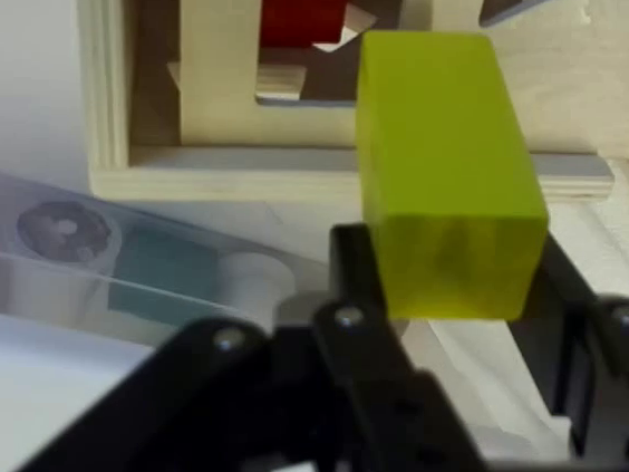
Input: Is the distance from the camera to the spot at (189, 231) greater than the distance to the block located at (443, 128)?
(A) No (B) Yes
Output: B
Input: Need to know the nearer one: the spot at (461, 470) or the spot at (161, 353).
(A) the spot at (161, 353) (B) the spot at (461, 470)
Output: B
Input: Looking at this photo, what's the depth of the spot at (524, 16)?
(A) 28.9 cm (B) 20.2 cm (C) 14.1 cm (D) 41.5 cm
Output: B
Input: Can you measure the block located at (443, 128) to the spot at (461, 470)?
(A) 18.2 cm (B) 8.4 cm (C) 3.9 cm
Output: B
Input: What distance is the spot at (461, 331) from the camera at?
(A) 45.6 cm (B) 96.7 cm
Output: A
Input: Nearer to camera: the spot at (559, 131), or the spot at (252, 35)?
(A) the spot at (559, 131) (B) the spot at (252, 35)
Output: B
